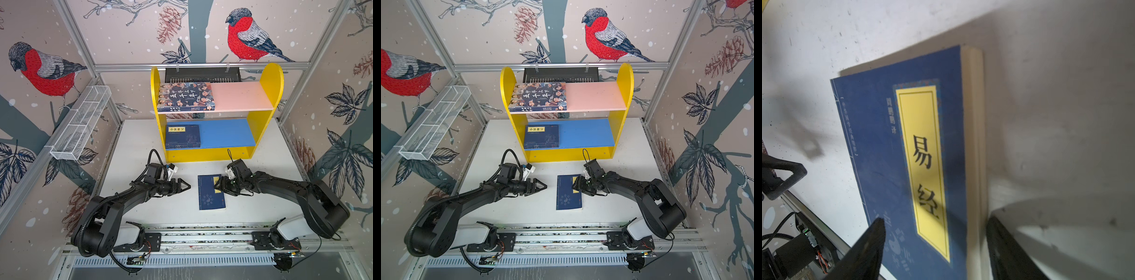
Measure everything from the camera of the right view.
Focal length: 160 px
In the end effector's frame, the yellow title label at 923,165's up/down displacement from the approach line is three centimetres up.
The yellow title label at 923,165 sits nine centimetres from the camera.
